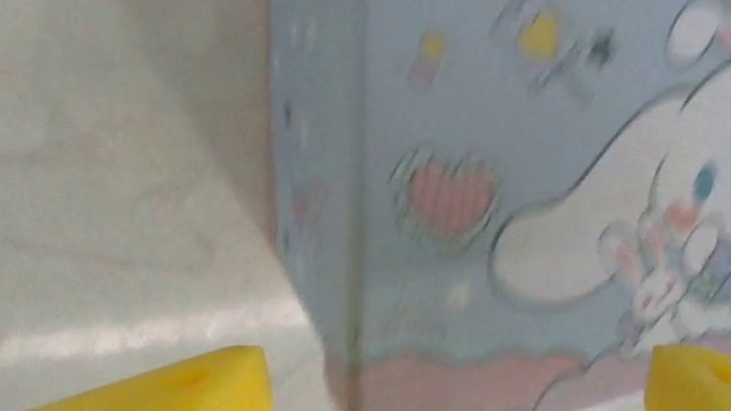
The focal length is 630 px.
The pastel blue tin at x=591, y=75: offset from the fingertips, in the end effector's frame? right 0.9 in, up 1.4 in and forward 1.2 in
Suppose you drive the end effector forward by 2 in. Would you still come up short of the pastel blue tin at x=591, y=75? no
